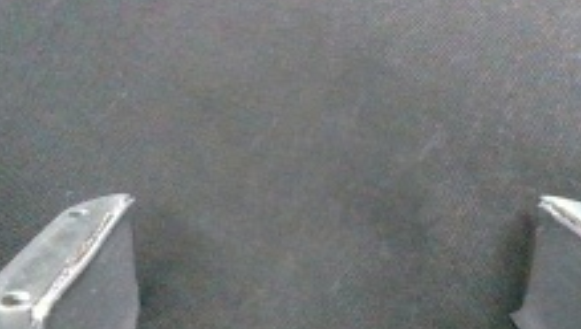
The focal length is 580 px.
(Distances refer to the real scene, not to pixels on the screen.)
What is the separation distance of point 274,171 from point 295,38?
0.051 m

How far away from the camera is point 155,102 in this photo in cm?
14.9

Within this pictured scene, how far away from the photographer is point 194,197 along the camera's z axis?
12.6cm

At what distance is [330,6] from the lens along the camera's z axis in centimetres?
17.5

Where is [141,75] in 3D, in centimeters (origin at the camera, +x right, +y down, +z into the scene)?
(-4.0, -2.4, 15.6)

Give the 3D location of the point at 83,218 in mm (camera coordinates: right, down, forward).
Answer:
(-33, 9, 90)

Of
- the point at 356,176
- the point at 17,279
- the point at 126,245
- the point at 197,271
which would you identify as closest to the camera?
the point at 17,279

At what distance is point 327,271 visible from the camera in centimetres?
11.5

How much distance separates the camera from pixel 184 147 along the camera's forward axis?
5.41 inches

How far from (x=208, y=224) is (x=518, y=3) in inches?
4.60

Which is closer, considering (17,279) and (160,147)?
(17,279)

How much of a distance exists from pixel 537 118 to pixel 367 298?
6.9 centimetres

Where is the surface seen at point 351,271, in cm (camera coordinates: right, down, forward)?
(1.2, 2.2, 11.5)

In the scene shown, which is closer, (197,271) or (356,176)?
(197,271)

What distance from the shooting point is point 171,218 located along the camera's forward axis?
121 millimetres

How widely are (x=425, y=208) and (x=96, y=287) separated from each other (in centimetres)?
7.2

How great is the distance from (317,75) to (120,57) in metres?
0.055

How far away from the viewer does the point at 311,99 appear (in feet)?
0.505

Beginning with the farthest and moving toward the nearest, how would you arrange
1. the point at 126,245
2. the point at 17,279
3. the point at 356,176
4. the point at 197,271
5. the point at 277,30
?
1. the point at 277,30
2. the point at 356,176
3. the point at 197,271
4. the point at 126,245
5. the point at 17,279

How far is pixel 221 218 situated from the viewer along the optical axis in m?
0.123

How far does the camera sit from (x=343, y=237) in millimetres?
121

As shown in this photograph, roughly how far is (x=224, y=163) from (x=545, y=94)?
85mm

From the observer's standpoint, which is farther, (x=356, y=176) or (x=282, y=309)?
(x=356, y=176)
